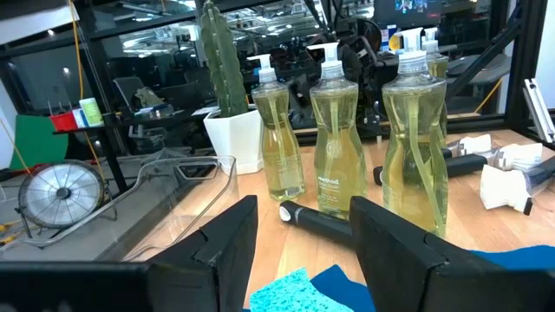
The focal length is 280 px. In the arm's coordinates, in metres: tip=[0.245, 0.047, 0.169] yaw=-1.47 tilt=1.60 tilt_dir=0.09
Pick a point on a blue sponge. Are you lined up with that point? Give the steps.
Blue sponge: at (290, 295)
Spot straight below the gripper: below the picture
Offset right in the picture ≈ -0.023 m
Offset up in the picture ≈ 0.113 m
Picture right, in the arm's axes = (cos(yaw), sin(yaw)) = (cos(-1.47), sin(-1.47)) = (0.101, -0.995)
Picture up, in the arm's axes = (-sin(yaw), cos(yaw)) = (0.995, 0.101)
Move = offset right * picture right + offset up * picture up = -0.023 * (0.101, -0.995) + 0.113 * (0.995, 0.101) = (0.110, 0.034) m
Goal = tip + move = (0.245, 0.047) + (0.110, 0.034) = (0.355, 0.081) m
Length of the move = sqrt(0.110^2 + 0.034^2) = 0.115 m
Lined up (within 0.02 m)? 0.115 >= 0.02, so no
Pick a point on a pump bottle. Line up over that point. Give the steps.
Pump bottle: at (340, 165)
Spot straight below the gripper: below the picture
Offset right in the picture ≈ 0.057 m
Offset up in the picture ≈ 0.244 m
Picture right, in the arm's axes = (cos(yaw), sin(yaw)) = (cos(-1.47), sin(-1.47)) = (0.101, -0.995)
Picture up, in the arm's axes = (-sin(yaw), cos(yaw)) = (0.995, 0.101)
Move = offset right * picture right + offset up * picture up = 0.057 * (0.101, -0.995) + 0.244 * (0.995, 0.101) = (0.249, -0.032) m
Goal = tip + move = (0.245, 0.047) + (0.249, -0.032) = (0.494, 0.015) m
Length of the move = sqrt(0.249^2 + (-0.032)^2) = 0.251 m
Lined up already (within 0.02 m)? 0.251 >= 0.02, so no
